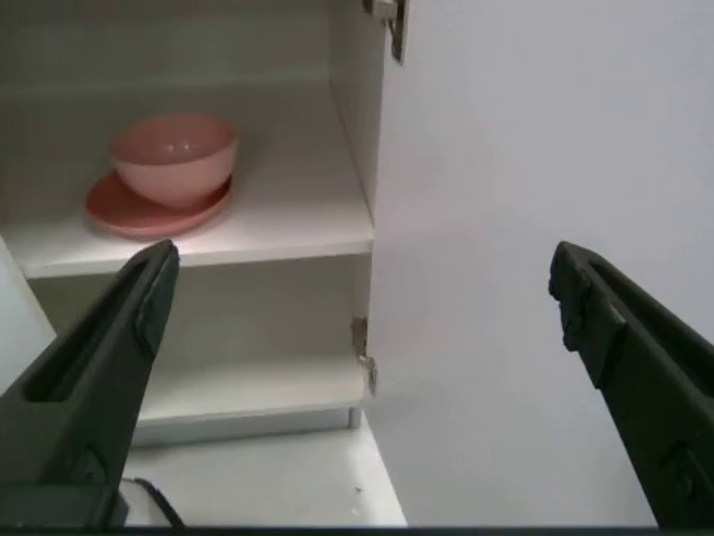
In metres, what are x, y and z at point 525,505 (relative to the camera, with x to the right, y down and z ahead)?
(0.103, 0.145, 0.296)

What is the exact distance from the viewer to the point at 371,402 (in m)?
0.634

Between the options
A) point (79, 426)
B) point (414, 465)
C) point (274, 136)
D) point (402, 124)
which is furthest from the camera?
point (274, 136)

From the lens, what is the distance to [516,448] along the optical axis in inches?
11.50

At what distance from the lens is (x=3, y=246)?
0.437 m

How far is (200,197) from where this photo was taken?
0.510 metres

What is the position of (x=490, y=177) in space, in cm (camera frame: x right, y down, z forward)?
(7.3, -4.9, 26.6)

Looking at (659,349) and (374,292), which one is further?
(374,292)

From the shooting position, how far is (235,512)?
2.180 feet

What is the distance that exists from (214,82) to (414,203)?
1.815 ft

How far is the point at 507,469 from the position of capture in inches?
12.20

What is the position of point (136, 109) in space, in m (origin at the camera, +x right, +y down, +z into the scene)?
(-0.328, -0.235, 0.694)

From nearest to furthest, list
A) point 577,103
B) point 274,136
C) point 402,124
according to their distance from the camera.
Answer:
point 577,103
point 402,124
point 274,136

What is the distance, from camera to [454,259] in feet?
1.064

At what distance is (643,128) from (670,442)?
129 millimetres

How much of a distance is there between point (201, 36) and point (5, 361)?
22.11 inches

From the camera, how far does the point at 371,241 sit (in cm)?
50.0

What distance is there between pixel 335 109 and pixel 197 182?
28.8 cm

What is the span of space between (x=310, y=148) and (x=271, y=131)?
2.84 inches

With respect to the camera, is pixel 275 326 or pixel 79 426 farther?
pixel 275 326

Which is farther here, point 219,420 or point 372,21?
point 219,420

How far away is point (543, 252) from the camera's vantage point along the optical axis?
0.765 feet

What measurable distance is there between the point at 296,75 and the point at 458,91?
2.030 ft
